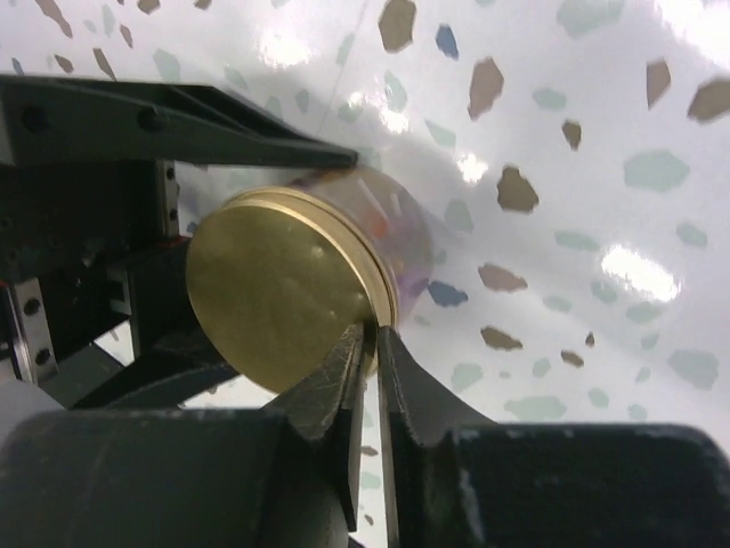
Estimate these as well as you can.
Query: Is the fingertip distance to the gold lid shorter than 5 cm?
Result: yes
